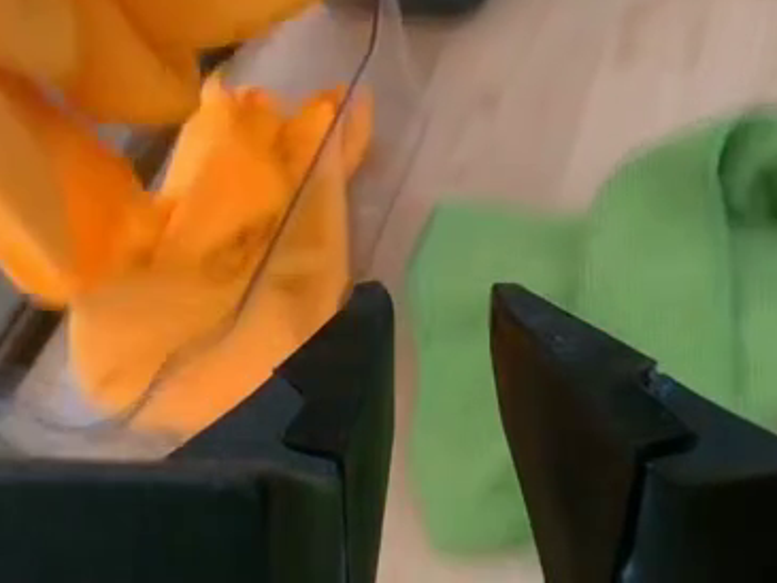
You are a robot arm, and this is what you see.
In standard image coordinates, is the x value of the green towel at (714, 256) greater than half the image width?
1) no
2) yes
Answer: 2
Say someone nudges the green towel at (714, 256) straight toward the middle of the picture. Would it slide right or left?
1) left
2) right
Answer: 1
